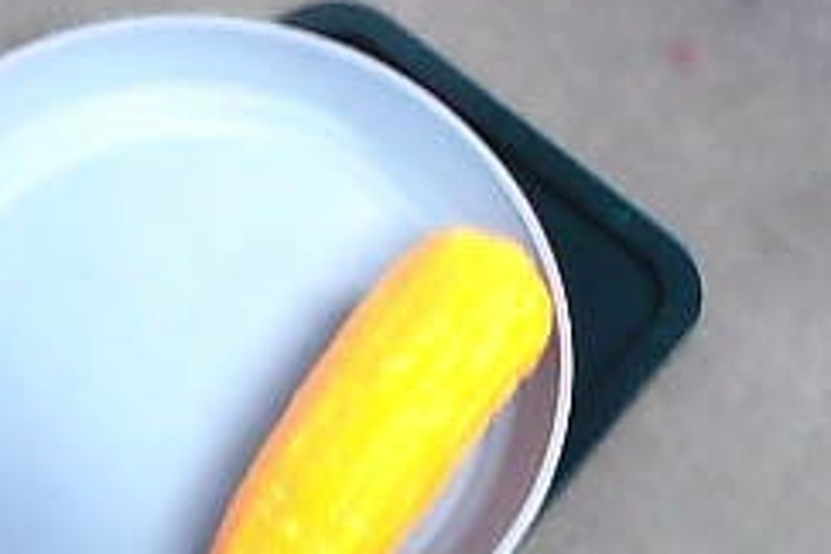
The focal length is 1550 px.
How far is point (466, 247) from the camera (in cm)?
43.9
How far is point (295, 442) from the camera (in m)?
0.411
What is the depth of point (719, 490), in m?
0.456
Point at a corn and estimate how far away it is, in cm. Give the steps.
Position in the image: (425, 360)
Edge pixels: (289, 404), (428, 504)
Span in the image = √((428 - 289)² + (504 - 404)²) = 171 px
Real span ≈ 4.6 cm
Depth = focal length · real span / span in the image = 1550 · 4.6 / 171 = 41.7 cm
